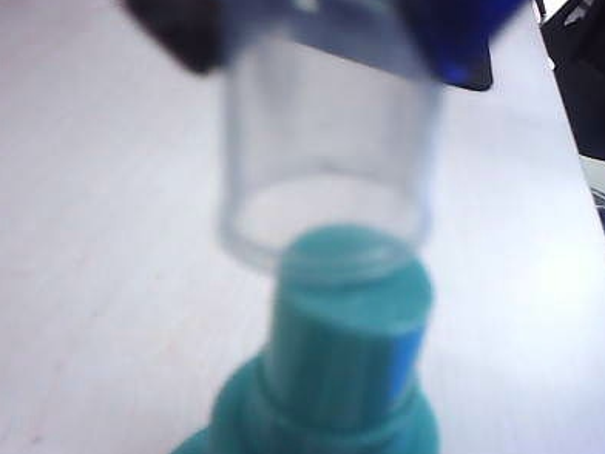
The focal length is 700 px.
Of the point at (x=84, y=14) and the point at (x=477, y=306), which has the smaller depth? Use a full sentence.
Measured from the camera, the closer of the point at (x=84, y=14) and the point at (x=477, y=306) is the point at (x=477, y=306).
What's the camera depth reading for the point at (x=485, y=337)? Use a full sentence.
The photo places the point at (x=485, y=337) at a depth of 23.1 cm.
Need depth of the point at (x=477, y=145) from the camera. Use a full sentence.
In this image, the depth of the point at (x=477, y=145) is roughly 34.1 cm.
Which is farther out, the point at (x=249, y=405) or the point at (x=184, y=181)? Use a full sentence.
For the point at (x=249, y=405) versus the point at (x=184, y=181), the deeper object is the point at (x=184, y=181).
How far is the point at (x=249, y=405) located from the point at (x=218, y=308)? Use a full sentence.
The distance of the point at (x=249, y=405) from the point at (x=218, y=308) is about 14.7 cm.
What's the as-the-crow-flies distance from the point at (x=477, y=145) to the point at (x=84, y=14)? Use a full sentence.
A straight line from the point at (x=477, y=145) to the point at (x=84, y=14) would be 21.0 cm long.
